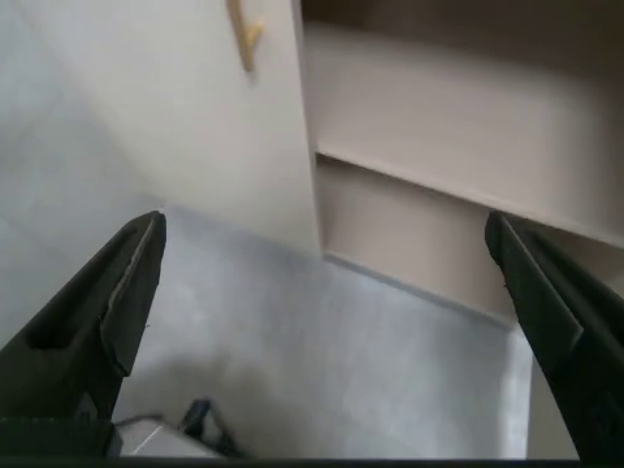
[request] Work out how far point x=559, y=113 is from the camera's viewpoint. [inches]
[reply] 21.2 in
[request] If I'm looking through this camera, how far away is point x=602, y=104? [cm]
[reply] 54.0 cm
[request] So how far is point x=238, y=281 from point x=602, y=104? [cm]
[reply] 67.9 cm
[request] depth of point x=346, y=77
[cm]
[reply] 58.2 cm
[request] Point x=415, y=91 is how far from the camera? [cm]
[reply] 56.3 cm
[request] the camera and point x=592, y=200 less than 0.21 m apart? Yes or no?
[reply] no
